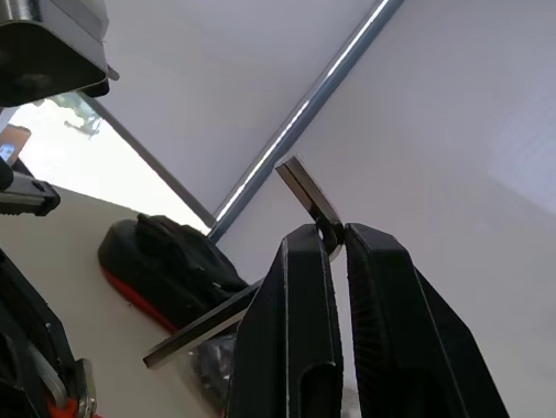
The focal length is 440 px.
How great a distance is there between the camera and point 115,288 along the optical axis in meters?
0.505

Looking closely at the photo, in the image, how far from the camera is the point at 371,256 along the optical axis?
7.8 centimetres

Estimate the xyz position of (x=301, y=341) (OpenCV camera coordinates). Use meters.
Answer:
(0.003, 0.019, 0.061)

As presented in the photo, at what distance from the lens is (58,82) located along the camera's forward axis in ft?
0.380

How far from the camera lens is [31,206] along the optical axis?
0.157m

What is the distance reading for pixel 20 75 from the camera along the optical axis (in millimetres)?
109

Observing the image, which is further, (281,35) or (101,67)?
(281,35)

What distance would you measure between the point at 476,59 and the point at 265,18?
42.2 centimetres

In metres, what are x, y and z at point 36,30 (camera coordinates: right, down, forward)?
(-0.054, -0.040, 0.095)

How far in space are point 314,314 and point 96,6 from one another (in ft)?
0.349

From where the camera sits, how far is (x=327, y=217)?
0.103m

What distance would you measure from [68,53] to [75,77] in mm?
12

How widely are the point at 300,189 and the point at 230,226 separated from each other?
2.694 ft

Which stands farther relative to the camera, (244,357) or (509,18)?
(509,18)

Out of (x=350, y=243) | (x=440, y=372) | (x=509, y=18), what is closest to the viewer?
(x=440, y=372)

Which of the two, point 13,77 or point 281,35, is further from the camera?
point 281,35

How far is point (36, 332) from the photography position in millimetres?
115

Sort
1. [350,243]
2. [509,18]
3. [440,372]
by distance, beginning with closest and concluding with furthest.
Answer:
[440,372], [350,243], [509,18]

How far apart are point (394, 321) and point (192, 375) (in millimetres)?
447

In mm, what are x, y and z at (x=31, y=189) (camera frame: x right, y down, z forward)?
(-88, -7, 152)

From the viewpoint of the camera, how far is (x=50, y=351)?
4.35 inches

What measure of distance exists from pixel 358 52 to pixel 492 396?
0.925 meters

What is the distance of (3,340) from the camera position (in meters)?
0.096
